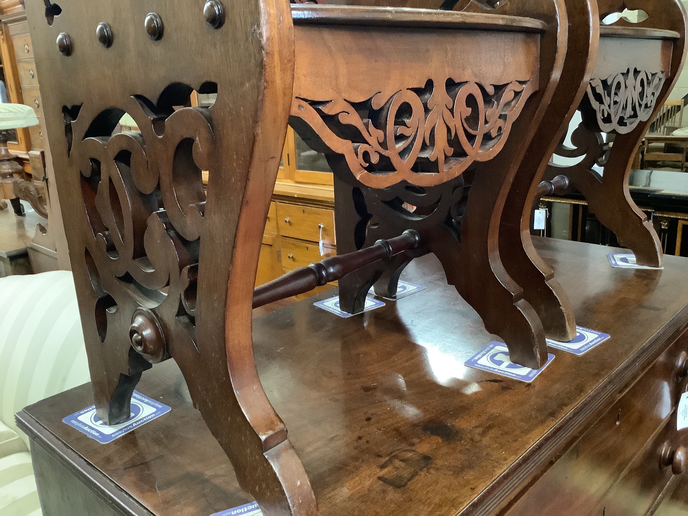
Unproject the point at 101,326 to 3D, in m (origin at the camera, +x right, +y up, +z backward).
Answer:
(-0.27, -0.08, -0.63)

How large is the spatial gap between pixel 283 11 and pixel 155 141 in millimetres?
181

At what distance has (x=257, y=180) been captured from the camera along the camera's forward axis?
1.35 feet

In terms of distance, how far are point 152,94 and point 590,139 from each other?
0.99 m

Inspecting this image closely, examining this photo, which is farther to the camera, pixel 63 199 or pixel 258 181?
pixel 63 199

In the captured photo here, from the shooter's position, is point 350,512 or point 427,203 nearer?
point 350,512

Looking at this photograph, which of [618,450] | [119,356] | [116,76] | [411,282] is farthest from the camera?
[411,282]

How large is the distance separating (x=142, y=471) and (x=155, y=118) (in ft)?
1.22

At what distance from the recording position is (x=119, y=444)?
0.65 metres

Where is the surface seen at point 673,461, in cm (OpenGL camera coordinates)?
(62, -38, -105)

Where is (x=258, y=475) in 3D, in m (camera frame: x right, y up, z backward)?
(-0.07, -0.18, -0.47)

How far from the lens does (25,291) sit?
1.20 metres

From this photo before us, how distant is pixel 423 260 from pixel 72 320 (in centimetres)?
76

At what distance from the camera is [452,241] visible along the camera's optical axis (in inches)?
33.3

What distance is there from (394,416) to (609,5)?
98 cm

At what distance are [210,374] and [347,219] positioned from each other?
1.75 ft

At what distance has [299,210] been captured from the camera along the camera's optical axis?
2.67 m

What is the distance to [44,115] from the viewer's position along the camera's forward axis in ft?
2.04

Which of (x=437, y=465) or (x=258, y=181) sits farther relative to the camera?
(x=437, y=465)

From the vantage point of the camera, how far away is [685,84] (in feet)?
7.20

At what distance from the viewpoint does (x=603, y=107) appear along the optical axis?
900 millimetres

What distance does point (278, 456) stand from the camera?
1.52 feet

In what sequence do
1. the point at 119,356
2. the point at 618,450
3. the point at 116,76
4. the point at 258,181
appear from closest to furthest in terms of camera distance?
1. the point at 258,181
2. the point at 116,76
3. the point at 119,356
4. the point at 618,450
